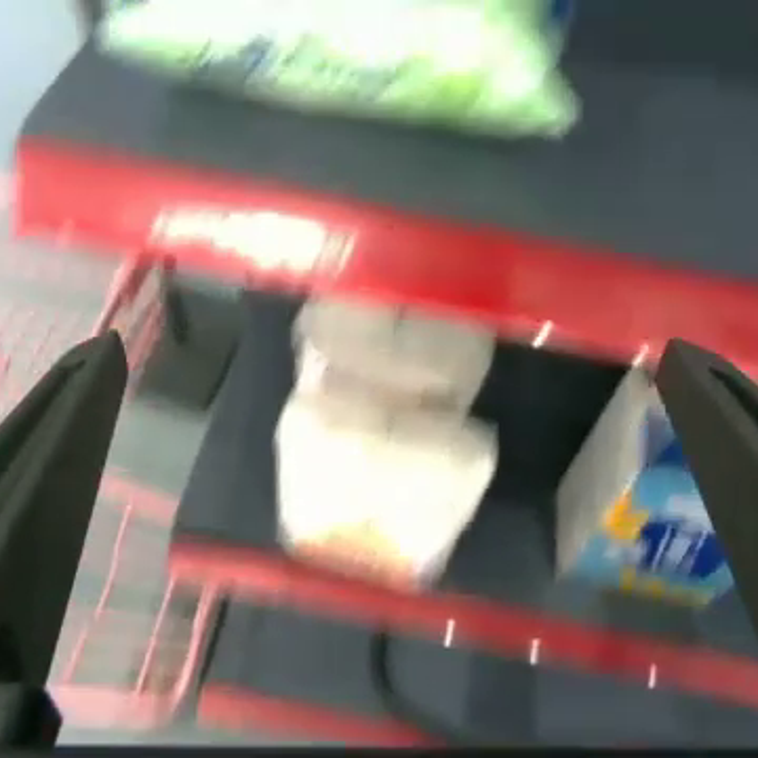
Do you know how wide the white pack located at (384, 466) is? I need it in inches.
about 5.9in

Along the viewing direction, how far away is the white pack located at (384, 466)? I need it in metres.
about 0.506m

